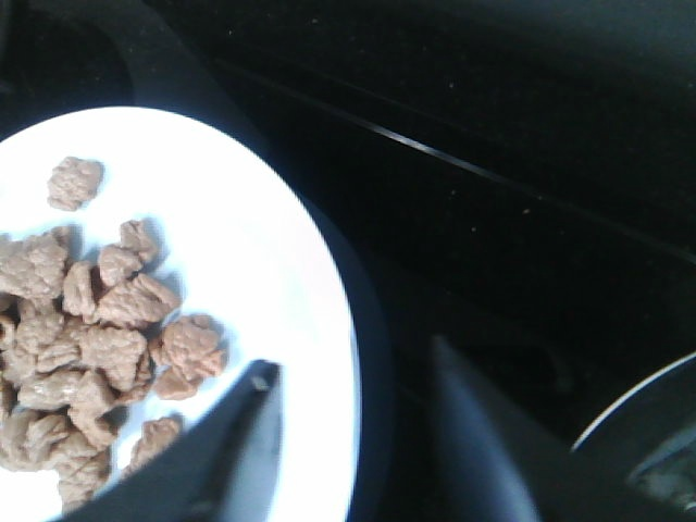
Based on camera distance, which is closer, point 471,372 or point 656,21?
point 471,372

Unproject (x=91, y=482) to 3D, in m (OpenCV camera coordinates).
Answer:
(-0.082, 0.076, 0.176)

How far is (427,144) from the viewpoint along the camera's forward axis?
0.174 m

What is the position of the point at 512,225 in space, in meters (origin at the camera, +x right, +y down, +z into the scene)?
(0.050, -0.007, 0.160)

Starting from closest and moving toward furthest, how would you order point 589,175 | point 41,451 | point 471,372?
point 471,372
point 589,175
point 41,451

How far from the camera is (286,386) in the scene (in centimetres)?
15.8

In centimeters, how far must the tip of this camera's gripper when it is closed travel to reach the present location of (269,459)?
3.5

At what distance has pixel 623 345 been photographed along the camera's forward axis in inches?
5.67

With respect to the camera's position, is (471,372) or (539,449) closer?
(539,449)

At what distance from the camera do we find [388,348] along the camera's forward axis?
0.532 feet

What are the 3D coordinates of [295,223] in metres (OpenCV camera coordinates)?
(-0.014, -0.007, 0.149)

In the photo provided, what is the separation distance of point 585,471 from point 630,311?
0.293ft

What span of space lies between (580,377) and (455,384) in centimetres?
5.6

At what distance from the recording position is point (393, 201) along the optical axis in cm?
17.2

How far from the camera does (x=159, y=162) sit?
179 mm

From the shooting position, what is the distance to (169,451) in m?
0.079

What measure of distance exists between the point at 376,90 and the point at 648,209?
0.091m

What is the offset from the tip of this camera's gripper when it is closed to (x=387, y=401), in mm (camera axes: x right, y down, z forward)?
(10, 13, 42)

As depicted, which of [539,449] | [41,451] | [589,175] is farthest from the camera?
[41,451]

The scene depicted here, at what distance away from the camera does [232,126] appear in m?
0.195

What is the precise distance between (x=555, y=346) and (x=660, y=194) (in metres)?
0.052

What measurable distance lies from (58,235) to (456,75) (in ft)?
0.498

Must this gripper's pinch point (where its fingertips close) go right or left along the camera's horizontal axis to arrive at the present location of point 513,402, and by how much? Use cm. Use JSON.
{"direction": "right", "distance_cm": 2.5}

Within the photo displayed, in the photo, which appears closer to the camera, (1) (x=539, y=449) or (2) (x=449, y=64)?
(1) (x=539, y=449)

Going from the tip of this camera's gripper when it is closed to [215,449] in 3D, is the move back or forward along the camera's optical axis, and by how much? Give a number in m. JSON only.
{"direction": "back", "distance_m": 0.034}

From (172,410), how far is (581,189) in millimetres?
145

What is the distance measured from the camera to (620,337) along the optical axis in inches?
5.70
